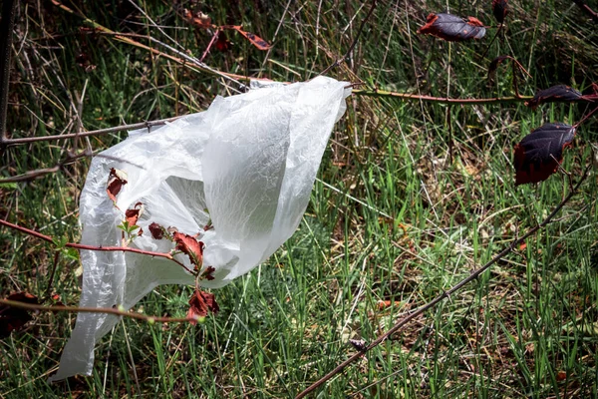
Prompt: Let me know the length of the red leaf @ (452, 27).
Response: Estimated 58mm.

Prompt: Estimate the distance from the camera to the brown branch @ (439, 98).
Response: Close to 1019mm.

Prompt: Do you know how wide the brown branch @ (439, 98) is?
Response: Best guess: 4mm.

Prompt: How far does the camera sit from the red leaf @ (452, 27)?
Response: 896mm, roughly.

